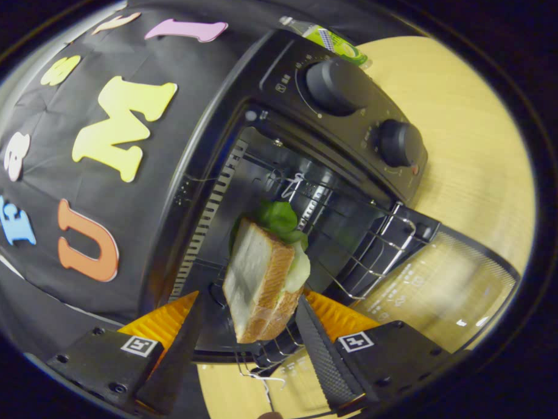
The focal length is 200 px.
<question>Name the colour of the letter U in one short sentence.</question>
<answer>The letter U is orange.</answer>
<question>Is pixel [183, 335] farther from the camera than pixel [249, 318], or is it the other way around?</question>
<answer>Pixel [249, 318]</answer>
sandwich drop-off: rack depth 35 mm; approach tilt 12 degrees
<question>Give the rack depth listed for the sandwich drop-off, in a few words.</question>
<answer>35 mm</answer>
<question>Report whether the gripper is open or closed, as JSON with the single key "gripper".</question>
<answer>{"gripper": "open"}</answer>
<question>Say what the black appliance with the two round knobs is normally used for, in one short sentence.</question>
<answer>It is normally used for toasting or heating food.</answer>
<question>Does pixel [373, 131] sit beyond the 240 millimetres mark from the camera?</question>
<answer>No</answer>
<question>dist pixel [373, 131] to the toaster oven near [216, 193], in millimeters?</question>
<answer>Around 107 millimetres</answer>
